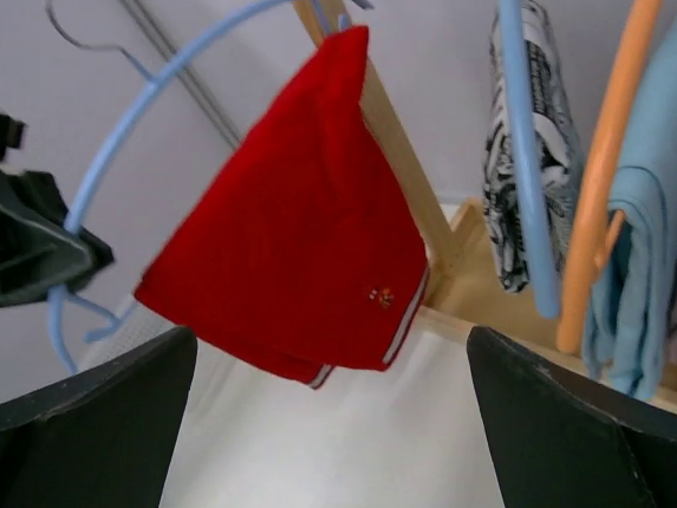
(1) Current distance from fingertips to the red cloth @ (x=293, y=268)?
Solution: 11.2 in
